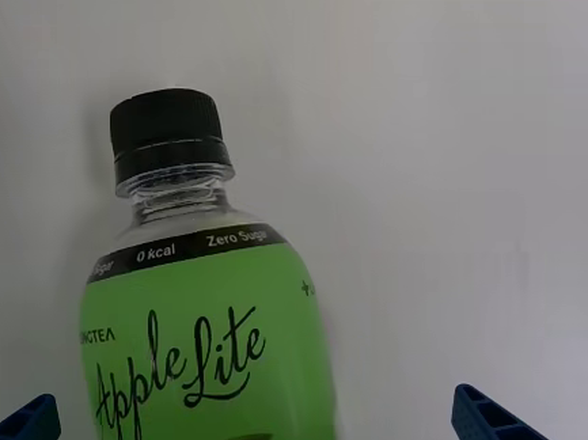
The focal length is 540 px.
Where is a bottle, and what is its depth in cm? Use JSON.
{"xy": [216, 428], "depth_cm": 11.3}
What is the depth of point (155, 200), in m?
0.137
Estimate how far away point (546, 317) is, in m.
0.219
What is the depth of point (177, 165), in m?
0.134
